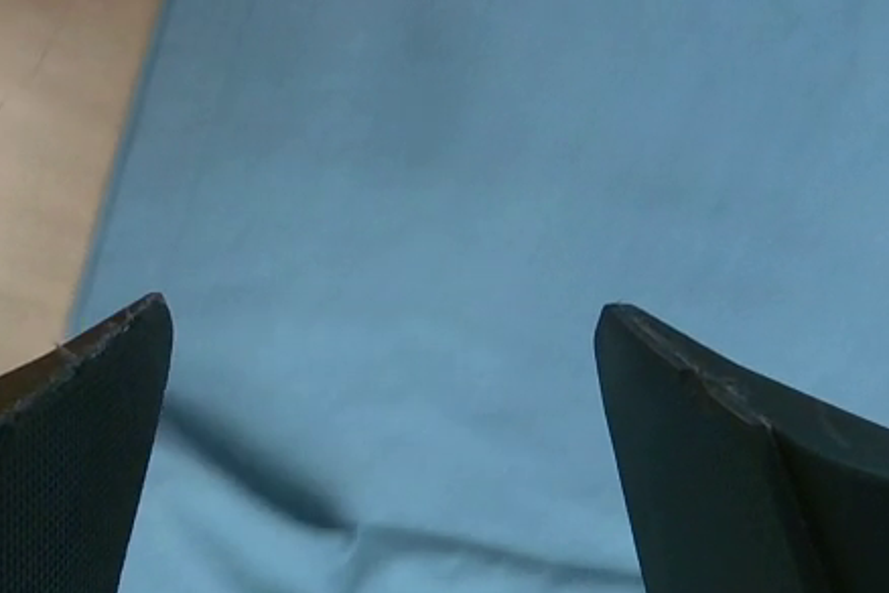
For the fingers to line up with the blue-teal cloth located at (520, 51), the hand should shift 4.3 centimeters to the right.
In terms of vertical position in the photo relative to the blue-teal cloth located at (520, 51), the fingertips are further down.
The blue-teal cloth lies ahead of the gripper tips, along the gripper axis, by 13.7 centimeters.
